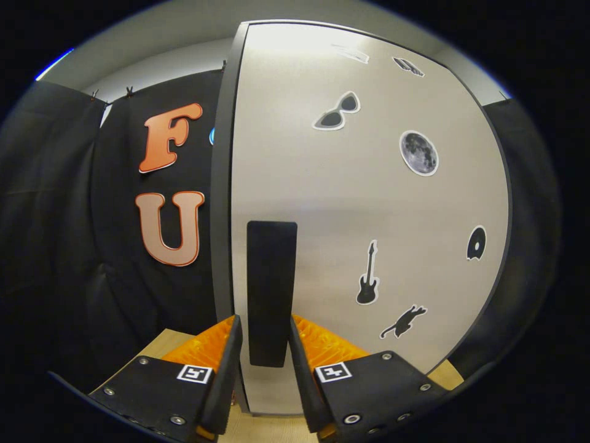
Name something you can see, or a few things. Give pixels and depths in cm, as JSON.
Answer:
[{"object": "moon", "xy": [418, 153], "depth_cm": 13.7}, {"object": "guitar", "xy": [368, 274], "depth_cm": 14.9}, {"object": "dark vertical handle", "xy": [271, 292], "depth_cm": 10.9}, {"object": "cat", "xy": [402, 322], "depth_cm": 15.8}, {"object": "cabinet door", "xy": [359, 203], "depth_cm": 14.1}]

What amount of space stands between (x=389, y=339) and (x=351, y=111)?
253 mm

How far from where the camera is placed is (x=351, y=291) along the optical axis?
151 mm

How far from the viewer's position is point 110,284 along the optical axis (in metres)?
0.486

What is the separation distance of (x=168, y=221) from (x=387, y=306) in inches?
23.70

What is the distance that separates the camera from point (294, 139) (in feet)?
0.442

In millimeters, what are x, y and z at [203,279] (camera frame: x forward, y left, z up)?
(568, 292, -217)

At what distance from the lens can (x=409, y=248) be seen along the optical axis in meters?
0.147

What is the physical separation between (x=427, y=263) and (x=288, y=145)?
0.165 meters

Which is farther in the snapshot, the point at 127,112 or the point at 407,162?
the point at 127,112

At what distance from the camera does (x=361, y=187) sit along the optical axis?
140mm

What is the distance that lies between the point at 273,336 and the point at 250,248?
0.241 feet

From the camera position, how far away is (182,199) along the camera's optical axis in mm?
496

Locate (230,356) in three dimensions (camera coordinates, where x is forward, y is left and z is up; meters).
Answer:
(0.078, 0.031, -0.082)

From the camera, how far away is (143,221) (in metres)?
0.501

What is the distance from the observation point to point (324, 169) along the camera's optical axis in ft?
0.453

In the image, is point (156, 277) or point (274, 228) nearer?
point (274, 228)

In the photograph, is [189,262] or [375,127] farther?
[189,262]
